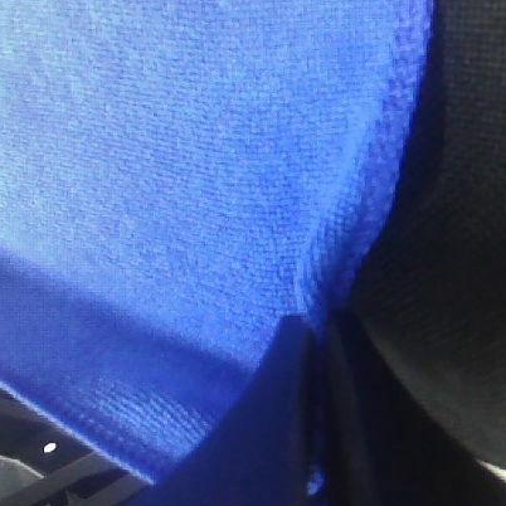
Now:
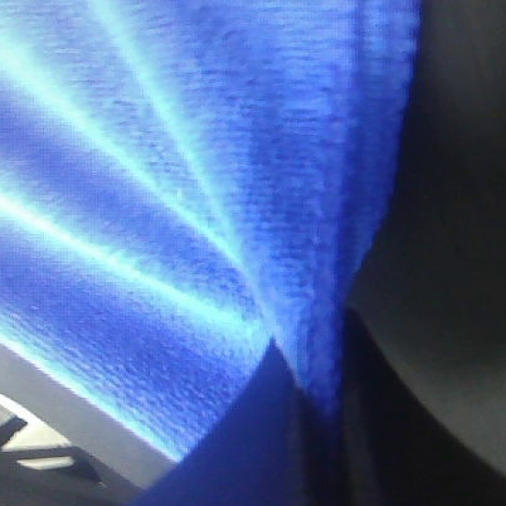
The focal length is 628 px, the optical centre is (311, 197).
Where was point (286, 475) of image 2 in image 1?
on the gripper
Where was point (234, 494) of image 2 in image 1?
on the gripper
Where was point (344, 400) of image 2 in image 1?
on the gripper
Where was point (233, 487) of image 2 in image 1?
on the gripper
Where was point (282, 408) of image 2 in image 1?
on the gripper
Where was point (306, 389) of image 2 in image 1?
on the gripper
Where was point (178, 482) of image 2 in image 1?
on the gripper
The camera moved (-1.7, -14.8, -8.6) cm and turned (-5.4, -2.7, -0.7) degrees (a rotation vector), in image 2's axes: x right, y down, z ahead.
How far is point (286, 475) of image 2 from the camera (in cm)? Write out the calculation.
In image 1: it moves with the camera, so can't triangulate
Estimated depth ≈ 6.8 cm
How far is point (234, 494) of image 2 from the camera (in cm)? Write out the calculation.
In image 1: it moves with the camera, so can't triangulate
Estimated depth ≈ 6.4 cm
